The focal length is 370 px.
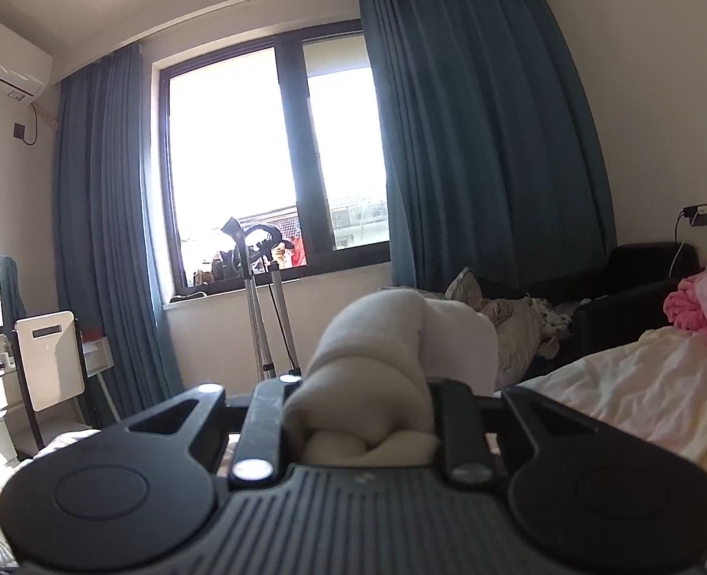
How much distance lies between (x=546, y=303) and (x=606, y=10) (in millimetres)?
1528

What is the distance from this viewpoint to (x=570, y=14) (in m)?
1.38

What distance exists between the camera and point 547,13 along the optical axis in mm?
1537

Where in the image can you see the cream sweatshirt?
(371, 353)

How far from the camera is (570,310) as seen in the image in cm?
147.4

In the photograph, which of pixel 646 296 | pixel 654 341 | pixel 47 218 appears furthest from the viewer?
pixel 47 218

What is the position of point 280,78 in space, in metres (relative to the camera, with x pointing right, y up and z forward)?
(-0.416, 1.162, 1.821)

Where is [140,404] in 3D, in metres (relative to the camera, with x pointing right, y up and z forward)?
(-1.152, -0.639, 1.706)

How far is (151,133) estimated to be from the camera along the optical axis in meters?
1.75

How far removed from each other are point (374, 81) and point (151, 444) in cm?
187.5

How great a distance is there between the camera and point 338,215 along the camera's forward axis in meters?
1.91

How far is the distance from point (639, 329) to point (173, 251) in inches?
86.45

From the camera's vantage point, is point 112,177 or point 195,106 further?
point 195,106

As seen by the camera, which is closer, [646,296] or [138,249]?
[646,296]

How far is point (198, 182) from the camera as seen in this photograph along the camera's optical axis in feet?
6.34

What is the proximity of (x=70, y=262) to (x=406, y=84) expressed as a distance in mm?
2057

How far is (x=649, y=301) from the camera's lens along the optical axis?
3.081ft

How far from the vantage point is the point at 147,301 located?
1.67 meters
